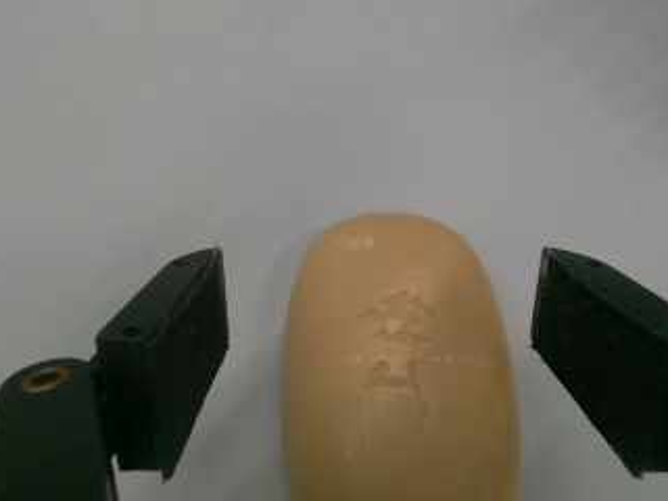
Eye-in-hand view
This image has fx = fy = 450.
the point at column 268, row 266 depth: 14.5 cm
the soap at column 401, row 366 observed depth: 10.3 cm
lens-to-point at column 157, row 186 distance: 16.0 cm
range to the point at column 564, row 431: 12.0 cm
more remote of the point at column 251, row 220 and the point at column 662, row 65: the point at column 662, row 65
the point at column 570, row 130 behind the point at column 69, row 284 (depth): 3.1 cm
